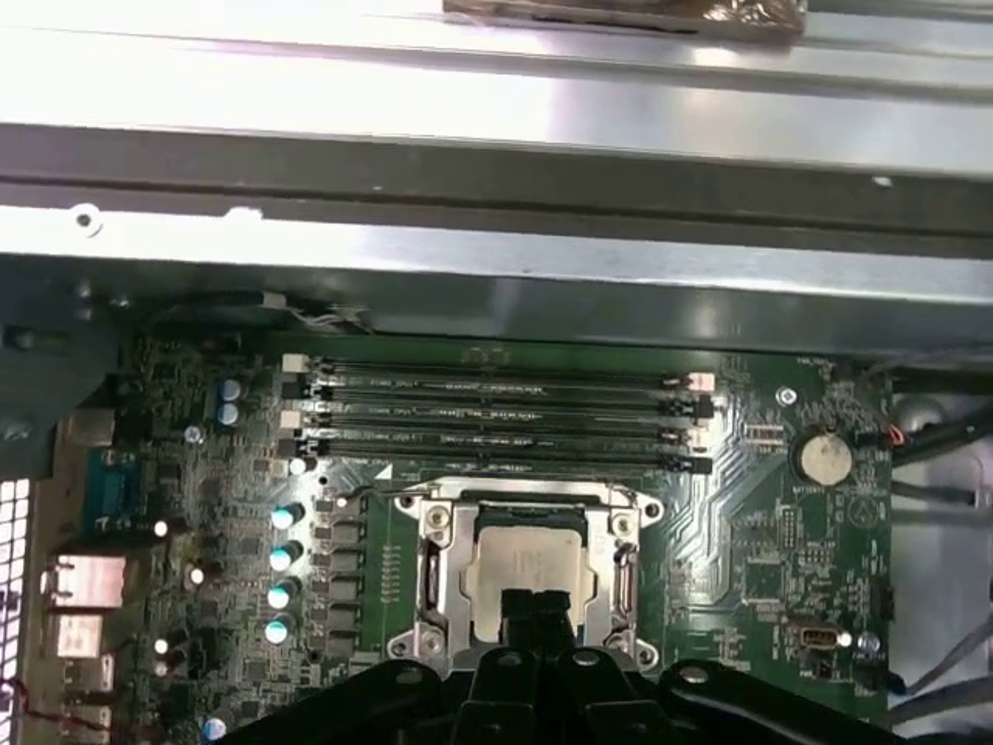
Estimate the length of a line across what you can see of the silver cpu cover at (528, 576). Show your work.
Physical size ≈ 8.2 cm
Edges: (417, 573), (636, 580)
Size in pixels = √((636 − 417)² + (580 − 573)²) = 219 px
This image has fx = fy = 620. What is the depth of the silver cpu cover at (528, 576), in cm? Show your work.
Distance from the camera = focal length × physical size ÷ size in pixels = 620 × 8.2 ÷ 219 = 23.2 cm
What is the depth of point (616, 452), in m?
0.236
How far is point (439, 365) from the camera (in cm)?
23.6
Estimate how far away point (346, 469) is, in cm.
23.4
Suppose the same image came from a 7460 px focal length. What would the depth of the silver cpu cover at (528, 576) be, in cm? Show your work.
Distance from the camera = focal length × physical size ÷ size in pixels = 7460 × 8.2 ÷ 219 = 279.3 cm
